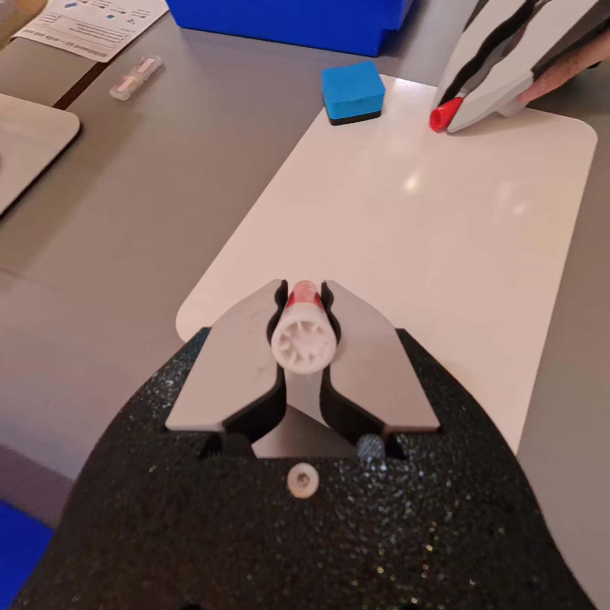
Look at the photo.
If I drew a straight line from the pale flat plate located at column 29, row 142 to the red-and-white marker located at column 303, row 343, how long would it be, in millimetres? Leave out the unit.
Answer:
392
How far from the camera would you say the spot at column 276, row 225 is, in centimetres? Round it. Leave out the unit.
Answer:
21
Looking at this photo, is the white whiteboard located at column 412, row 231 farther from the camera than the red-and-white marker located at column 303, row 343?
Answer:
Yes.
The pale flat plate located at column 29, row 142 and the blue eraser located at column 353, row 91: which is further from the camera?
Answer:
pale flat plate
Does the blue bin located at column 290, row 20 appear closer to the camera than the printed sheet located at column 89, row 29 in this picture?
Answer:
Yes.
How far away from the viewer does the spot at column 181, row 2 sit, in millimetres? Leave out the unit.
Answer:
300
